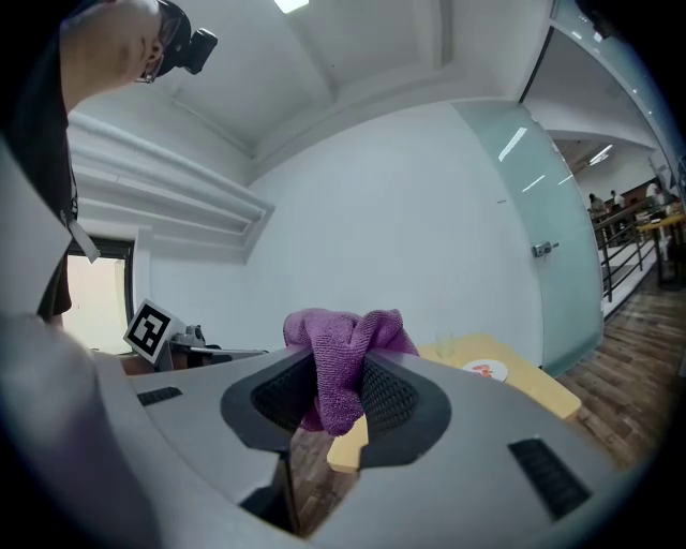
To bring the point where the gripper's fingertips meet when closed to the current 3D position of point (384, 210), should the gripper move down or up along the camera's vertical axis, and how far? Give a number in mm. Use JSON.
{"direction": "up", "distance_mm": 493}

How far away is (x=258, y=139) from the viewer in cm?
175.1

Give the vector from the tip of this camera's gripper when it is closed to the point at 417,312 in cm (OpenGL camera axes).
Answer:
(52.6, -23.2, -91.9)

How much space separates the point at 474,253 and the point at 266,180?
2013mm

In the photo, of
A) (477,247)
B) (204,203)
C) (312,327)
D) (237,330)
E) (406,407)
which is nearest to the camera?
(406,407)

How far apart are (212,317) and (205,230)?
0.804 meters

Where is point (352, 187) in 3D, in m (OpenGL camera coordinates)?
(0.087, 0.668, -1.205)

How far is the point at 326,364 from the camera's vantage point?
96 mm

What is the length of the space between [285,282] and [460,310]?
1386 mm

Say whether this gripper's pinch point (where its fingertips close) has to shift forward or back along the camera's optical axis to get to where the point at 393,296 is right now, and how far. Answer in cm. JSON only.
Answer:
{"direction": "forward", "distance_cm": 97.9}

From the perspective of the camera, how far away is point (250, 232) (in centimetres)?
157.7

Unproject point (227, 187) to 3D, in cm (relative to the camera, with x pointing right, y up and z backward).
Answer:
(-87.2, 64.4, -101.4)

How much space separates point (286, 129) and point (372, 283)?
2.200 m

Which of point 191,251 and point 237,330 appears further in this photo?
point 237,330

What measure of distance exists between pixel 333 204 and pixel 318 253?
41.9cm

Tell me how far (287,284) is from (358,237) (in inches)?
28.90

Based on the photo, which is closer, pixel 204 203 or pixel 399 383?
pixel 399 383

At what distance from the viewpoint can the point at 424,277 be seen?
1022 mm

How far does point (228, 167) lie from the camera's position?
146.6 cm

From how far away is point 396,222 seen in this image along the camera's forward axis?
43.09 inches

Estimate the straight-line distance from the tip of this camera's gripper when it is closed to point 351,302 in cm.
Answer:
110.0

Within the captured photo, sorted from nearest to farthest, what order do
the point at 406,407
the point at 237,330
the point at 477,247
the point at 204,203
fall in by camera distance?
the point at 406,407
the point at 477,247
the point at 204,203
the point at 237,330

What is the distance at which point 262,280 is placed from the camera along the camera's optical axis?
4.915 feet

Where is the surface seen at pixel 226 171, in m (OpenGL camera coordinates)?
(-1.297, 1.131, -1.436)

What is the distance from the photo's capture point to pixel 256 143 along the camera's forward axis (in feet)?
5.843

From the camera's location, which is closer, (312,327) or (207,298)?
(312,327)

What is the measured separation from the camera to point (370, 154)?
115.8 cm
